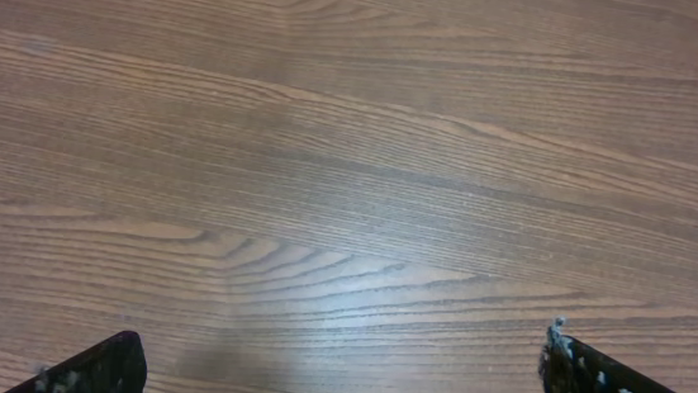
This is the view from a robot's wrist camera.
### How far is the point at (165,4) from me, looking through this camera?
around 43.6 cm

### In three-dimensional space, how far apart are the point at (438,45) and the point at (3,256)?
around 46.5 cm

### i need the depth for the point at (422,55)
around 46.0 cm

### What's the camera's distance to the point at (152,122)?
around 39.1 cm

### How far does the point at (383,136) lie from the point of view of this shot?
around 42.0 cm

